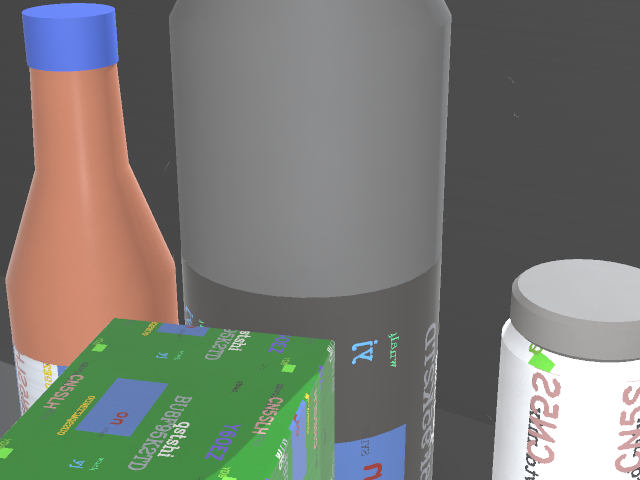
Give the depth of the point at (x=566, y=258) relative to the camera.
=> About 75.3cm
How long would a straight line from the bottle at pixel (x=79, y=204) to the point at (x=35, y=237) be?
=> About 2.0cm
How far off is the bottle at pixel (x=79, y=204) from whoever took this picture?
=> About 35.7cm
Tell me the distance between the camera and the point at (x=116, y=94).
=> About 35.9cm
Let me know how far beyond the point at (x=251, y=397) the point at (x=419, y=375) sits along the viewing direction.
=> About 9.4cm
